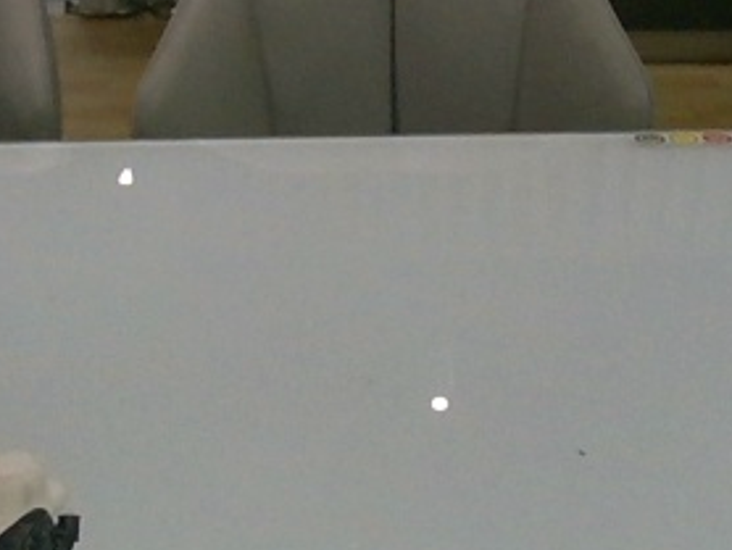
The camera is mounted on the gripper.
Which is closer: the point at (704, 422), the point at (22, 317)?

point at (704, 422)

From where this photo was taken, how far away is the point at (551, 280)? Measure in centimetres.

67.7

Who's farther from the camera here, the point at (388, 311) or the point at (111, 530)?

point at (388, 311)

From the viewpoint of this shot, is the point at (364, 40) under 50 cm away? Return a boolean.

false

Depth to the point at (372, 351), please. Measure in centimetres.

60.7

